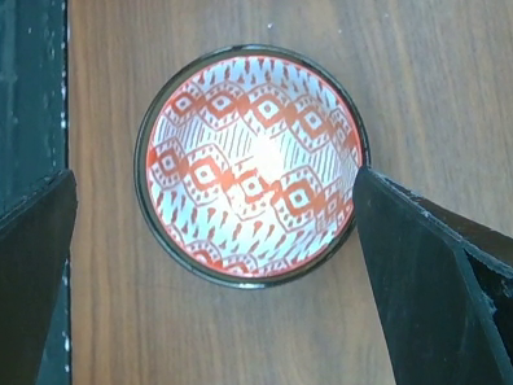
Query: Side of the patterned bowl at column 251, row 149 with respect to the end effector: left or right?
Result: For the patterned bowl, it's right.
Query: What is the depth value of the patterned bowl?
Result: It's roughly 12.6 in from the lens.
